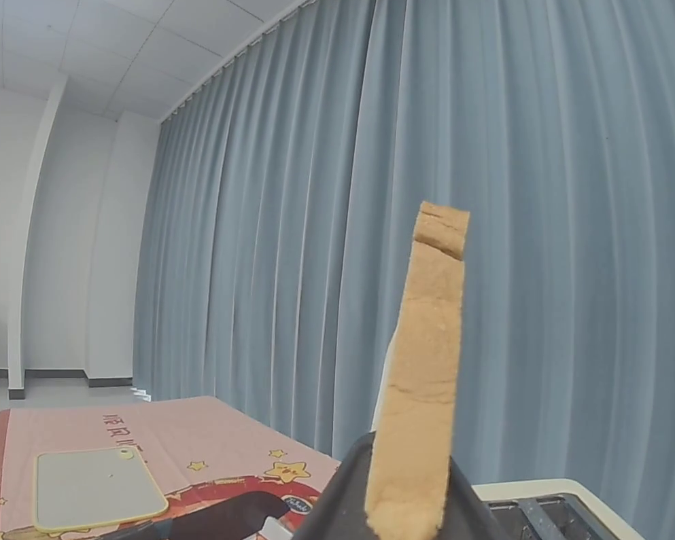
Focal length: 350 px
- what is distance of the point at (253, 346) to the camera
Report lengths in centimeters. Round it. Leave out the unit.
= 181
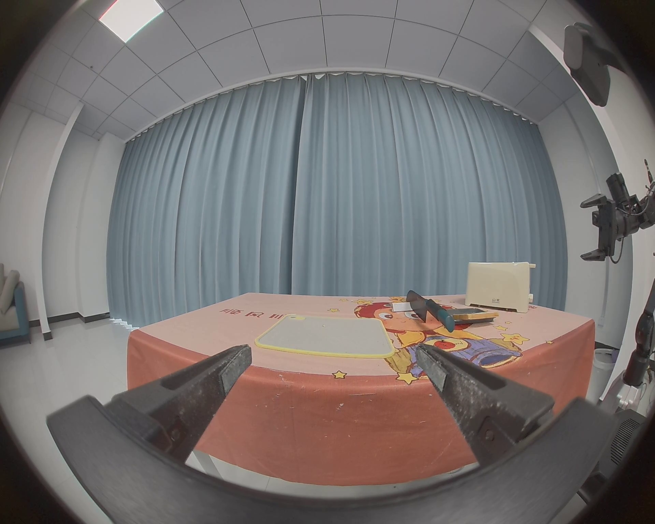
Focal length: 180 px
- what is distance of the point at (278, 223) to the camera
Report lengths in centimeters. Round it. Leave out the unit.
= 129
